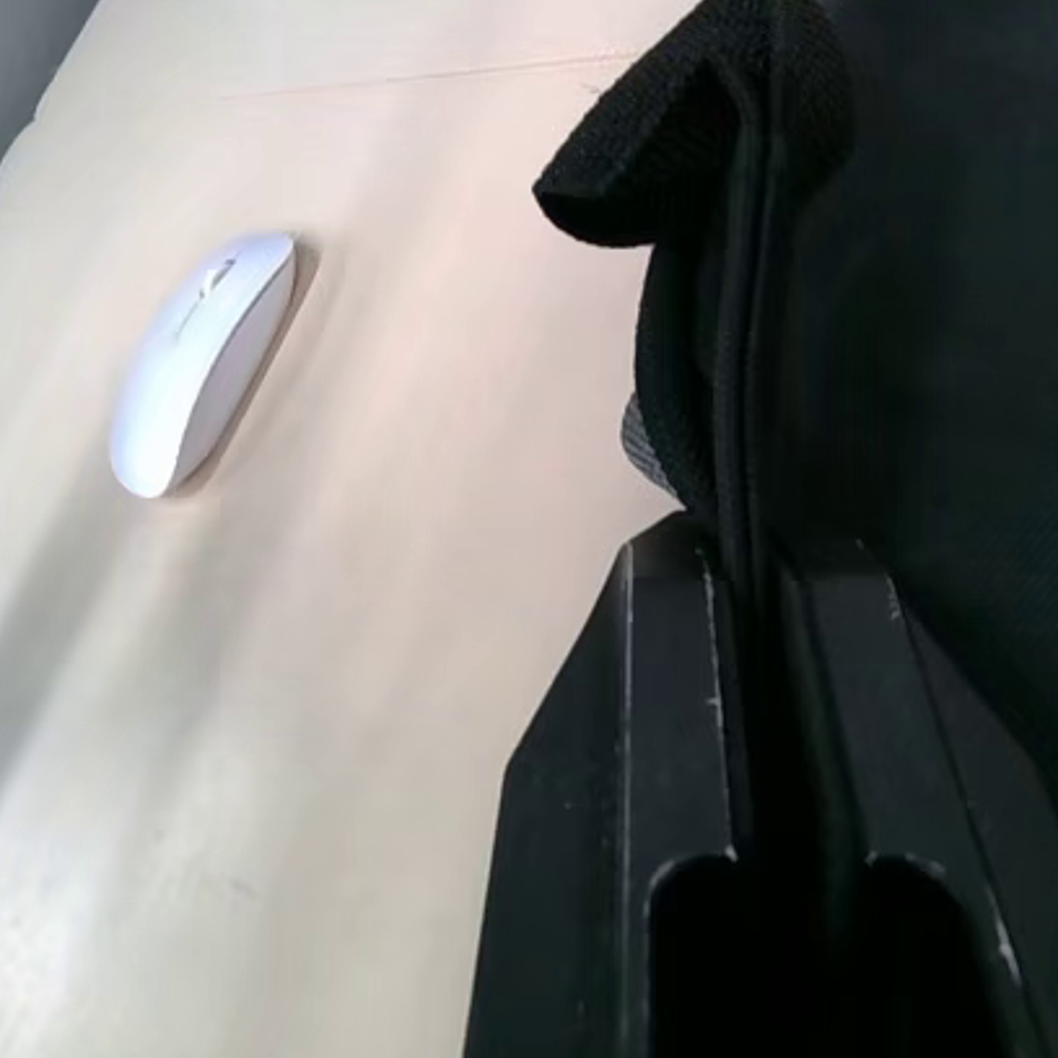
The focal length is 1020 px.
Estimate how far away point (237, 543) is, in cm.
31.2
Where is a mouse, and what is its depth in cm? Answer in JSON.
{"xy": [200, 361], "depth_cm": 34.7}
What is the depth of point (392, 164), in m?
0.348
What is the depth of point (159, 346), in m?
0.372
